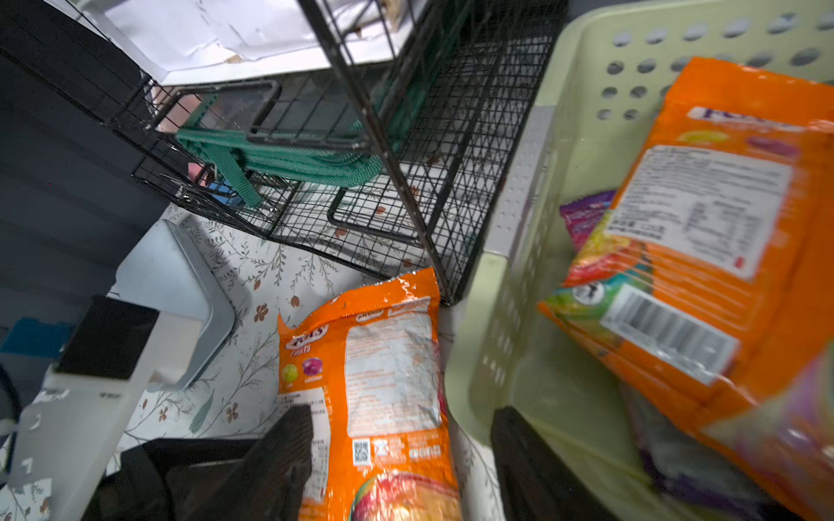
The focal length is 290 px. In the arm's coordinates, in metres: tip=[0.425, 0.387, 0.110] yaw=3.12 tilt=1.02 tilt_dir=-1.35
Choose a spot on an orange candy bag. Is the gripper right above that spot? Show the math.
Orange candy bag: pixel (696, 294)
Spot straight below the gripper: (466, 425)
Error right in the image ~ 0.100 m
Error up in the image ~ 0.039 m
Image right, in the arm's axes = (cos(yaw), sin(yaw)) = (cos(3.12), sin(3.12)) = (-1.000, 0.022)
Image up, in the arm's axes = (-sin(yaw), cos(yaw)) = (-0.022, -1.000)
Move = error right * image right + error up * image up = 0.100 * (-1.000, 0.022) + 0.039 * (-0.022, -1.000) = (-0.101, -0.037) m
New position = tip + move = (0.425, 0.387) + (-0.101, -0.037) = (0.324, 0.350) m
Length of the move = sqrt((-0.101)**2 + (-0.037)**2) = 0.108 m
Lined up (within 0.02 m)? 0.108 >= 0.02, so no
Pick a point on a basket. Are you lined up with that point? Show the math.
Basket: pixel (623, 51)
Spot straight below the gripper: (466, 425)
Error right in the image ~ 0.118 m
Error up in the image ~ 0.171 m
Image right, in the arm's axes = (cos(yaw), sin(yaw)) = (cos(3.12), sin(3.12)) = (-1.000, 0.022)
Image up, in the arm's axes = (-sin(yaw), cos(yaw)) = (-0.022, -1.000)
Move = error right * image right + error up * image up = 0.118 * (-1.000, 0.022) + 0.171 * (-0.022, -1.000) = (-0.122, -0.168) m
New position = tip + move = (0.425, 0.387) + (-0.122, -0.168) = (0.303, 0.219) m
Length of the move = sqrt((-0.122)**2 + (-0.168)**2) = 0.208 m
Lined up (within 0.02 m)? 0.208 >= 0.02, so no
